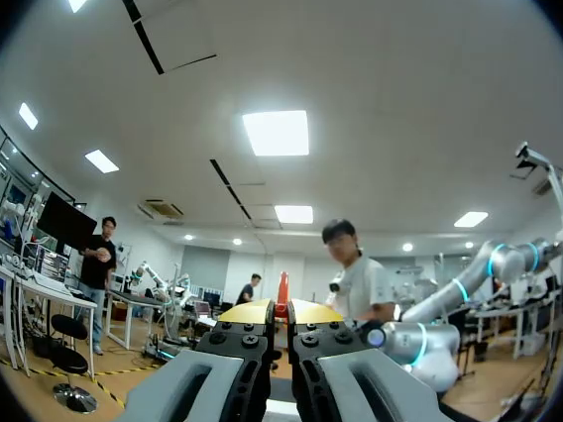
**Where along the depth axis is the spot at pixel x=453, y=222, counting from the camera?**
That's 3403 millimetres.

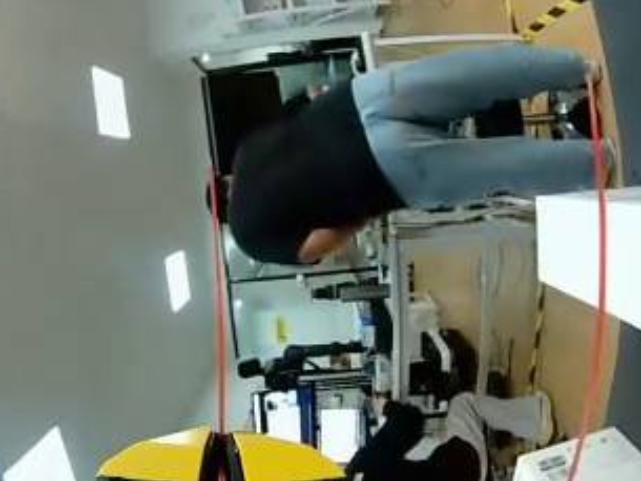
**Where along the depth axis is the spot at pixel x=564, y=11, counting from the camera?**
That's 1308 millimetres.

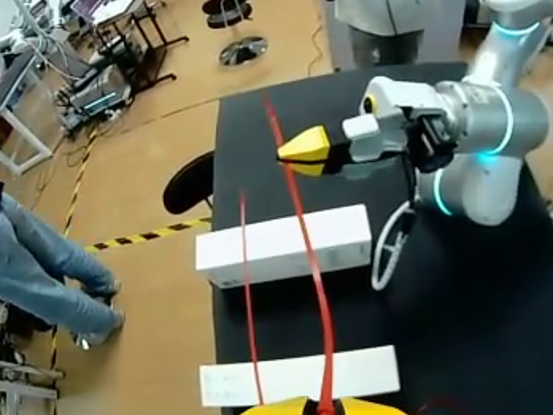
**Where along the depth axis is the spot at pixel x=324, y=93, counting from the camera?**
That's 811 millimetres.

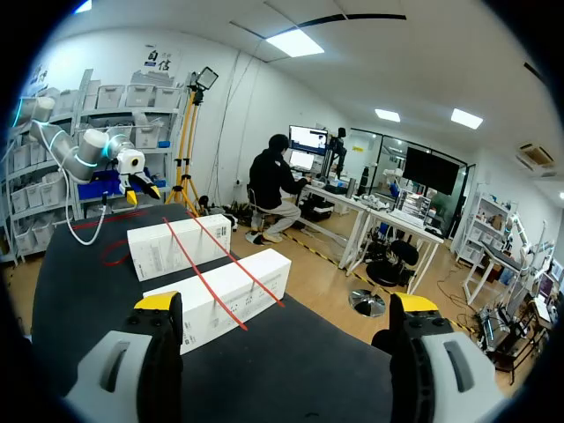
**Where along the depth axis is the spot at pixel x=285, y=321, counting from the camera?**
That's 342 millimetres.

